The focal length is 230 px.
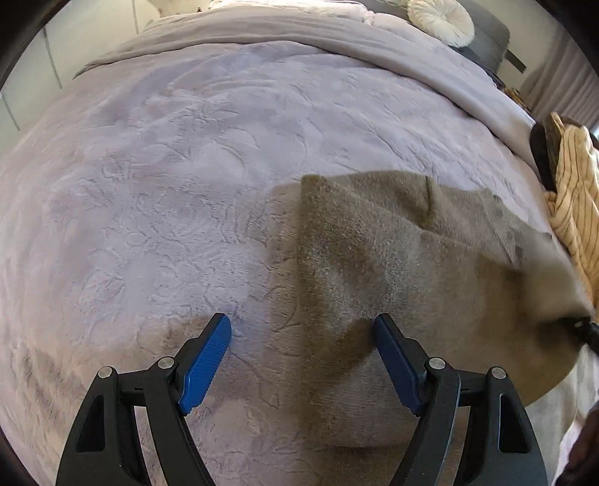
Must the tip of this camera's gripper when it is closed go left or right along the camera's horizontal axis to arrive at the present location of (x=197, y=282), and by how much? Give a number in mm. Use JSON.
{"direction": "left", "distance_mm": 51}

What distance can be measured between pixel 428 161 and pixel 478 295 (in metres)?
0.12

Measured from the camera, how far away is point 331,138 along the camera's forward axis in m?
0.16

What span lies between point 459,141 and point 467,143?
0.060 ft

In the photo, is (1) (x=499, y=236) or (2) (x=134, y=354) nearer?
(2) (x=134, y=354)

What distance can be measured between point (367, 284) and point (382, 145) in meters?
0.12

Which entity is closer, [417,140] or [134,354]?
[134,354]

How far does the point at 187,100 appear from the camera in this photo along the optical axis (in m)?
0.16

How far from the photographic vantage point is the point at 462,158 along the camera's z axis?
0.635ft

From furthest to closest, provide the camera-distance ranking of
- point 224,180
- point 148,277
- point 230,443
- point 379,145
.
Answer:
point 379,145
point 224,180
point 148,277
point 230,443

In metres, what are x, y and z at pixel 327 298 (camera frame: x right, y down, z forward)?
(0.013, 0.021, 0.112)

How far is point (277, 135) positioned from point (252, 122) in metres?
0.03

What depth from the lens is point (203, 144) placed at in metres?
0.14

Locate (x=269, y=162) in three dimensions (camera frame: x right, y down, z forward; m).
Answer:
(-0.020, -0.060, 0.140)

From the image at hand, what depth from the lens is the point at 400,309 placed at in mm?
116

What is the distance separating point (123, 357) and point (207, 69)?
28.9cm

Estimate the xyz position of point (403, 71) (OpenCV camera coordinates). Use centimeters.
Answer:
(17.3, -31.4, 27.3)

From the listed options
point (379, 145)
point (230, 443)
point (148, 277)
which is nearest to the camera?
point (230, 443)

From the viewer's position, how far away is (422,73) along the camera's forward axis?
0.27 m

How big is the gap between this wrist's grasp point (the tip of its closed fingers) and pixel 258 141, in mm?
120

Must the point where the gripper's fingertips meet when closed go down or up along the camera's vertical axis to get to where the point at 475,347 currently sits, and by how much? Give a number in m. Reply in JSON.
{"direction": "down", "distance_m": 0.026}

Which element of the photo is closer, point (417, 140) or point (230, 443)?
point (230, 443)

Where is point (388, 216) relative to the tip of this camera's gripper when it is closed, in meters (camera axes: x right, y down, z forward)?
(0.053, -0.059, 0.003)

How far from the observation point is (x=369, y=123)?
0.591ft

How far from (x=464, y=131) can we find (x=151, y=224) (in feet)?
1.21

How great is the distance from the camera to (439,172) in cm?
17.1

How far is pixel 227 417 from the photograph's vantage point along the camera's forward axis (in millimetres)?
85
